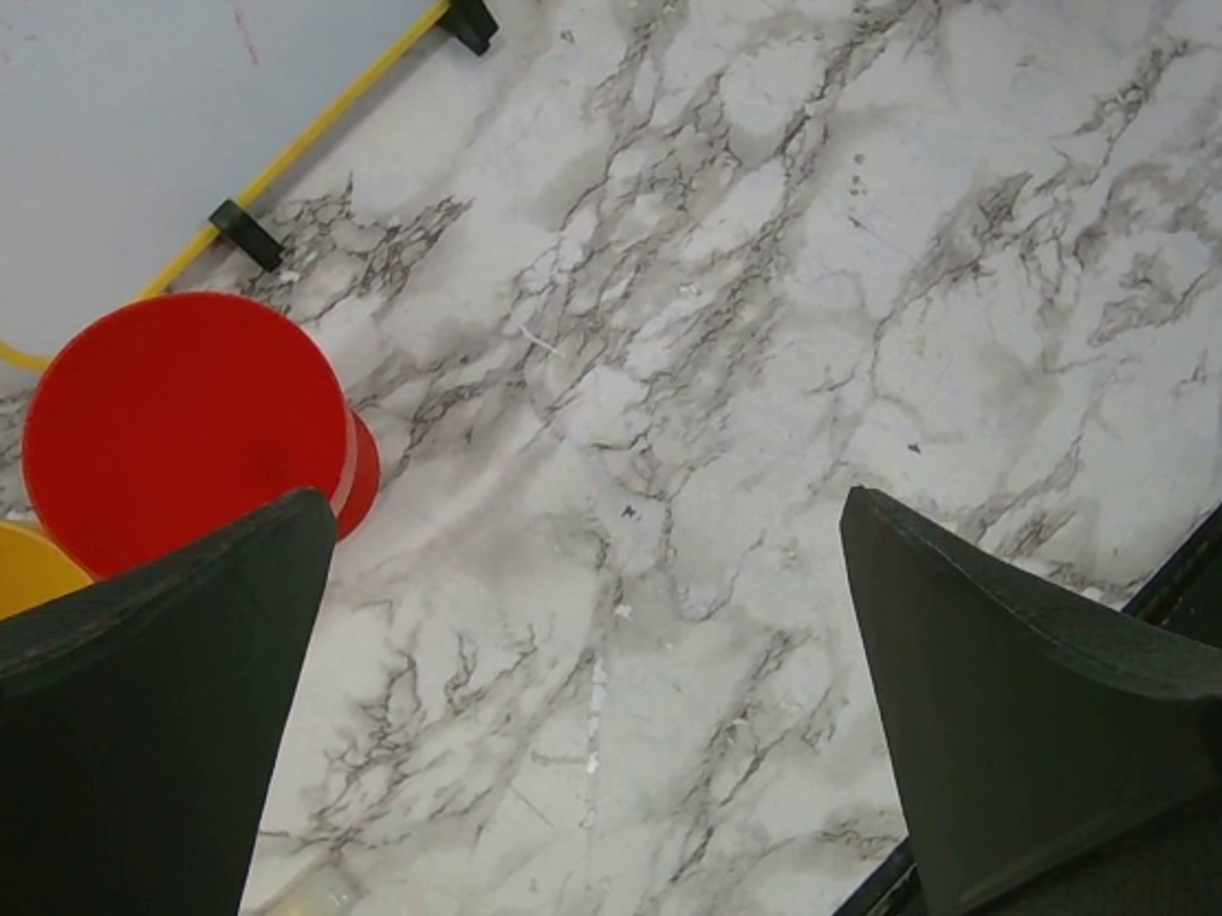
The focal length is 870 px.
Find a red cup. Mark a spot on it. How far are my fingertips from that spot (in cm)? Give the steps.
Where the fingertips would meet: pixel (586, 508), depth ≈ 14.9 cm
Red cup: pixel (190, 408), depth ≈ 27.5 cm
Ahead = object depth - fingertip depth = 27.5 - 14.9 = 12.6 cm
Right of the fingertips ≈ -13.3 cm
Down from the fingertips ≈ -1.6 cm
Straight-line distance = √(ahead² + right² + down²) = √(12.6² + (-13.3)² + (-1.6)²) = 18.4 cm
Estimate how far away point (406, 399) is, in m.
0.406
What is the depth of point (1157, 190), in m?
0.491
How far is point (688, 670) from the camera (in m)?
0.412
